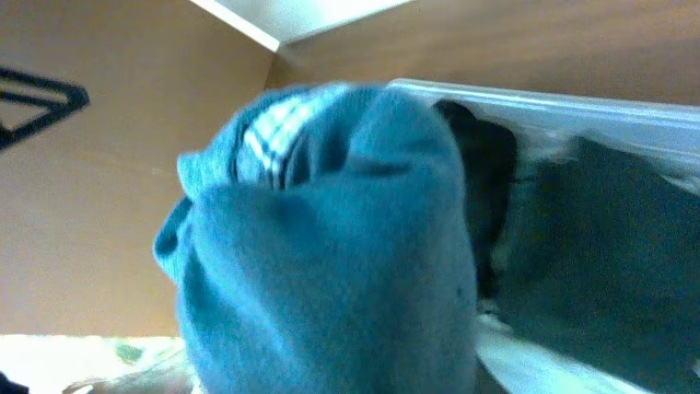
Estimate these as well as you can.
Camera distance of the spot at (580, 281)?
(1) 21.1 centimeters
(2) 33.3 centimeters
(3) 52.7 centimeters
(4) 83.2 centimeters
1
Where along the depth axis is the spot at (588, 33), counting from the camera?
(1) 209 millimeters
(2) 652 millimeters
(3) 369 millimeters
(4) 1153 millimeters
3
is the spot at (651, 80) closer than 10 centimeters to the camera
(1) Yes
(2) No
2
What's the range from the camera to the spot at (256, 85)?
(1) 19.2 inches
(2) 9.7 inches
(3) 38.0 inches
3
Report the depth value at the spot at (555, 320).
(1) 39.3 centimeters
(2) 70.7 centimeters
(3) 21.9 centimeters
3
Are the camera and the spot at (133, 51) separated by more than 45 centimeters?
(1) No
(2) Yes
2
